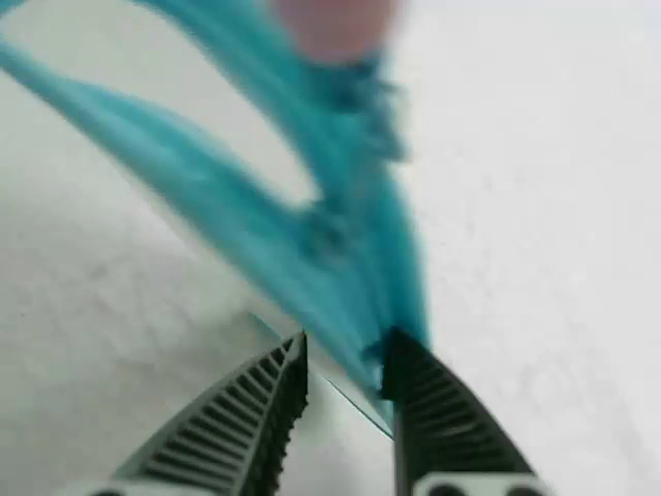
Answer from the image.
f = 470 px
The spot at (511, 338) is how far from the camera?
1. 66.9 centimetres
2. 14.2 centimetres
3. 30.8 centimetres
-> 3.
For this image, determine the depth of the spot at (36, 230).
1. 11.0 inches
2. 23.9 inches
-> 1.
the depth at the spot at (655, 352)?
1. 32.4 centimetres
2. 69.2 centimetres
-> 1.
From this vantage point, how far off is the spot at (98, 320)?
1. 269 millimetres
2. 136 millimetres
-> 1.
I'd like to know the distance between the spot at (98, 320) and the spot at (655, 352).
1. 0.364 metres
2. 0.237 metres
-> 1.
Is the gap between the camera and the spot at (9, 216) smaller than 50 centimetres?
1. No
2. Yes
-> 2.
